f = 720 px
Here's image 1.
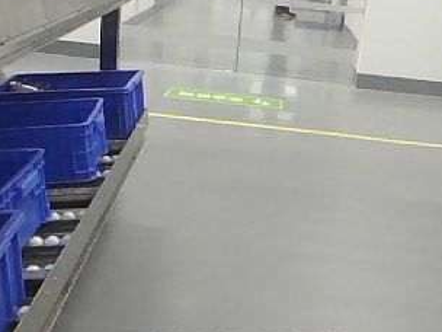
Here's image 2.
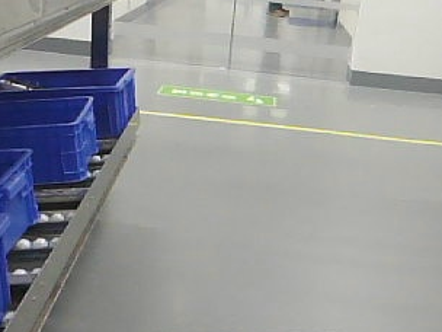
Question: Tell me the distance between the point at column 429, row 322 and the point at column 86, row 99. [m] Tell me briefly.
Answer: They're about 1.21 meters apart.

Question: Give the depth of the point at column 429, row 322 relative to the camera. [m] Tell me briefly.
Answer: The depth is 2.07 meters.

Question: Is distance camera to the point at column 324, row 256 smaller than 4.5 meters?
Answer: Yes.

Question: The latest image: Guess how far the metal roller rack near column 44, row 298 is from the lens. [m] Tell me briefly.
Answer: It's 1.38 meters away.

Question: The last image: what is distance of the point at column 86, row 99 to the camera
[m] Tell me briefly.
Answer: I'd estimate 2.16 meters.

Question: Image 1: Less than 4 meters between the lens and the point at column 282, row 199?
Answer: Yes.

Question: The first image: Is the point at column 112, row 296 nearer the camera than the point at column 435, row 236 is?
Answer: Yes.

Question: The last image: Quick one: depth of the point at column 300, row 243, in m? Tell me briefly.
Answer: Close to 2.52 meters.

